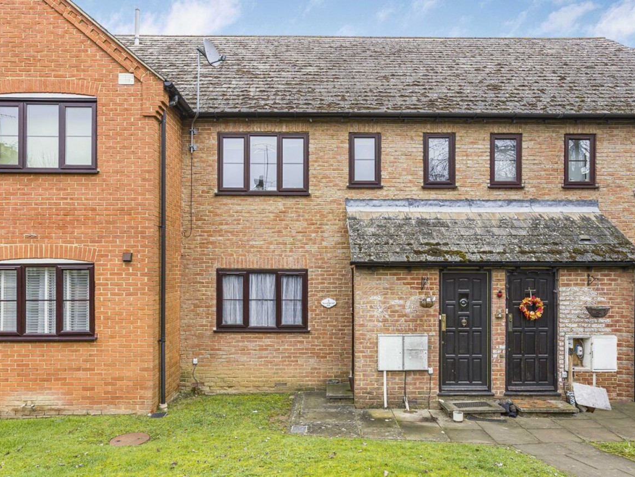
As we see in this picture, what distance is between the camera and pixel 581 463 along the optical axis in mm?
6239

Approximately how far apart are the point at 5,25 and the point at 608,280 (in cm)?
1281

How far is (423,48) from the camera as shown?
1299cm

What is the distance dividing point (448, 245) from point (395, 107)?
11.4 ft

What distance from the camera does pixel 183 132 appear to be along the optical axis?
10.0 m

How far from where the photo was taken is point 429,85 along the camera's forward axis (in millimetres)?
10939

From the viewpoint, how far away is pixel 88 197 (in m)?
8.35

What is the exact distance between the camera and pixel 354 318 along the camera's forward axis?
29.0 feet

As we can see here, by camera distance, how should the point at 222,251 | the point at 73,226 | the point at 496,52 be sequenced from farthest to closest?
the point at 496,52, the point at 222,251, the point at 73,226

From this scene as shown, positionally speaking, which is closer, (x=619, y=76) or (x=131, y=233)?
(x=131, y=233)

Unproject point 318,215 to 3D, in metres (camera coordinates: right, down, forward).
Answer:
(0.03, -0.54, 9.98)

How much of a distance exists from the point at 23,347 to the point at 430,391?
7.86 m

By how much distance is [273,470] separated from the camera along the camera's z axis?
5.81 m

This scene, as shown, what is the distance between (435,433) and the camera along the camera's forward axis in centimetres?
733

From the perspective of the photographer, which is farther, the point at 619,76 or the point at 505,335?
the point at 619,76

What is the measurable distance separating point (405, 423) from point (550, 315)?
383cm

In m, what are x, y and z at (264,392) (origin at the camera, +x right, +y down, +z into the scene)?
(-1.18, 3.45, 9.80)

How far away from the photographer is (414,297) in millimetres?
8709

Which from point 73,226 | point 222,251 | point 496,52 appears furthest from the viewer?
point 496,52

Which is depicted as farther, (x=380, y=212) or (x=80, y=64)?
(x=380, y=212)

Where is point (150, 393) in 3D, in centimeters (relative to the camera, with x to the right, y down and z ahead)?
(-318, 295, 832)

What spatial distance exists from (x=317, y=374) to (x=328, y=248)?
2.84 meters

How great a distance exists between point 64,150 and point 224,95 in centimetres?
372
